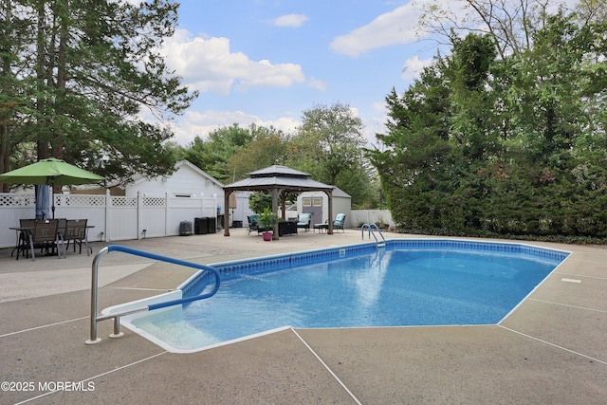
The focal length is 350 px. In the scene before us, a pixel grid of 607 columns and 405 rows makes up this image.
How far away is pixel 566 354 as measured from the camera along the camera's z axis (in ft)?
9.46

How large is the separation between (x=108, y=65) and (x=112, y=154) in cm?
310

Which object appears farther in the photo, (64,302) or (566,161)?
(566,161)

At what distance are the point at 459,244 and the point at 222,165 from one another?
23298 millimetres

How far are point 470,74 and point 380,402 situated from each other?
15.6 m

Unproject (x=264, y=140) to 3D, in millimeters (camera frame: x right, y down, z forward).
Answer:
(-3088, -4837, 27375)

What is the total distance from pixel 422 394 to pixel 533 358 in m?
1.22

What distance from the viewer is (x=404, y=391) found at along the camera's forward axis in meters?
2.27

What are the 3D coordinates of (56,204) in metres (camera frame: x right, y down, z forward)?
(-7.57, 0.06, 10.70)

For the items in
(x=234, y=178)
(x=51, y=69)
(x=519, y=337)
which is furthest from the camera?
(x=234, y=178)

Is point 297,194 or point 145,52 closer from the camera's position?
point 145,52

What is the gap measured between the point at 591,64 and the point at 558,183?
424 cm

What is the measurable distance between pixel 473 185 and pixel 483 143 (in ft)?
5.68

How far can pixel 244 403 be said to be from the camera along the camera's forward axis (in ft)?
6.95

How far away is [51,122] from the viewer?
9.14 metres

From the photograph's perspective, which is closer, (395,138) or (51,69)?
(51,69)

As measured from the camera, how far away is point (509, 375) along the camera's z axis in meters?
2.49

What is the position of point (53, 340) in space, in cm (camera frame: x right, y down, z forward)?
(-222, 122, 309)

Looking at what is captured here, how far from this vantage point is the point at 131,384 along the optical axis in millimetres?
2326

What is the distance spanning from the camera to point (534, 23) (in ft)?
55.3

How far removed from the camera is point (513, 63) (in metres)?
13.7

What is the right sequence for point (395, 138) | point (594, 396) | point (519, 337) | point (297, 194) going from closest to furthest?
1. point (594, 396)
2. point (519, 337)
3. point (395, 138)
4. point (297, 194)

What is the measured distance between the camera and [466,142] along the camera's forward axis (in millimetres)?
14453
